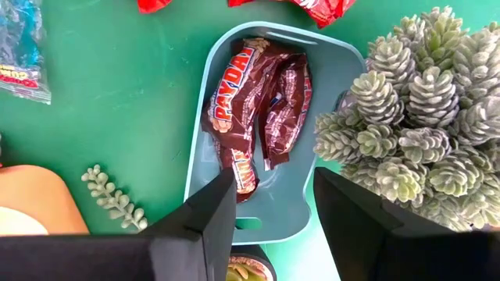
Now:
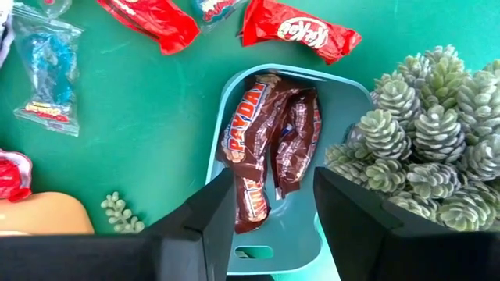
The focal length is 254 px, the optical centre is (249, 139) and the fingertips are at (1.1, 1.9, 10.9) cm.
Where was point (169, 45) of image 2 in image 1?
[148, 3]
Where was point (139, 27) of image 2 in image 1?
out of view
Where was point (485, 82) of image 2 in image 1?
[485, 39]
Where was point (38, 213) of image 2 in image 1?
[13, 187]
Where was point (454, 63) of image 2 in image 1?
[453, 21]
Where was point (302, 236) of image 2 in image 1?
[291, 208]
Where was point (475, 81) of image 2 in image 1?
[474, 39]
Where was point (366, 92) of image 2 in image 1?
[359, 56]
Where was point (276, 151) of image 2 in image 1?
[265, 120]
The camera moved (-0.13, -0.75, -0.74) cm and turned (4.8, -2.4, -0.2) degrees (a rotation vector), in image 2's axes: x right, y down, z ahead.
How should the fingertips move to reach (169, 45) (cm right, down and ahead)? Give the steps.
Same point in image 1: (148, 3)
Lens distortion: small, but there's too little parallax to triangulate reliably
Depth ≈ 16.7 cm
Right of the camera = (x - centre x) × depth / focal length = (169 - 249) × 16.7 / 254 = -5.3 cm
Down from the camera = (y - centre y) × depth / focal length = (45 - 139) × 16.7 / 254 = -6.2 cm
Offset = (right, down, depth) - fingertips = (-5.3, -6.2, 16.7) - (1.1, 1.9, 10.9) = (-6.4, -8.1, 5.8) cm
Between the fingers? no
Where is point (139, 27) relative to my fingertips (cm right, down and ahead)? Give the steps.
Same point in image 1: out of view, so can't triangulate
Depth ≈ 15.6 cm
Right of the camera = (x - centre x) × depth / focal length = (139 - 249) × 15.6 / 254 = -6.8 cm
Down from the camera = (y - centre y) × depth / focal length = (27 - 139) × 15.6 / 254 = -6.9 cm
Offset = (right, down, depth) - fingertips = (-6.8, -6.9, 15.6) - (1.1, 1.9, 10.9) = (-7.9, -8.8, 4.7) cm
Between the fingers? no
